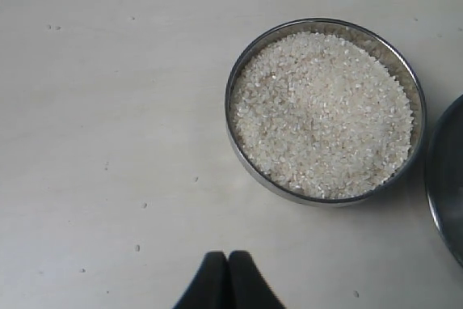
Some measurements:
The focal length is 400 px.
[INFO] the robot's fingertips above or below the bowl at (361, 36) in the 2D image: below
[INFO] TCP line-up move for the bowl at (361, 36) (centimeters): right 10 and up 6
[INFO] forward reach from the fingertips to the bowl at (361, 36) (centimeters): 21
